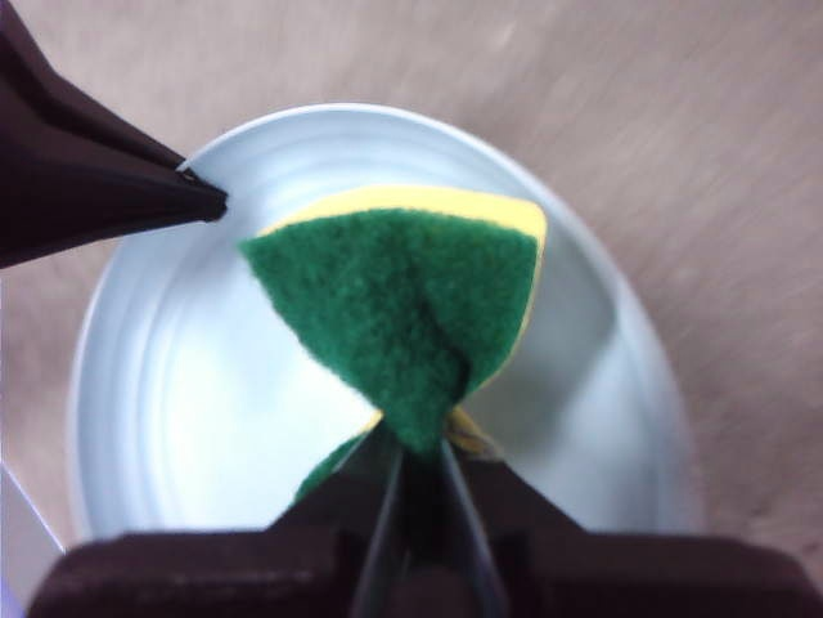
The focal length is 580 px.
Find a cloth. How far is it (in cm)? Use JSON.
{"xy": [400, 303], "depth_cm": 11.3}
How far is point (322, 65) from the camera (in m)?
0.438
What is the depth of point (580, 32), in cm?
40.2
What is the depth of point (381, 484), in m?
0.092
